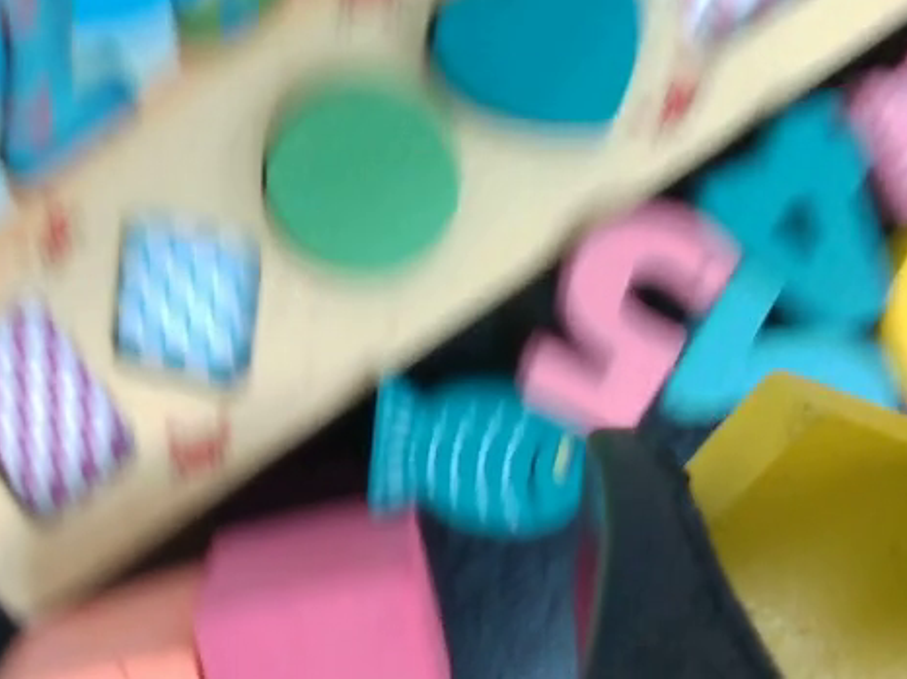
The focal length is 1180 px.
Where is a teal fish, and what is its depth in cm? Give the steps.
Location: (464, 450)
Edge pixels: (470, 531), (486, 380)
Span in the image = √((486 - 470)² + (531 - 380)²) = 152 px
Physical span ≈ 2.8 cm
Depth = focal length · physical span / span in the image = 1180 · 2.8 / 152 = 21.7 cm
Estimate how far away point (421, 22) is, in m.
0.210
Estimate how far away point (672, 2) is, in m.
0.211
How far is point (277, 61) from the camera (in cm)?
20.8
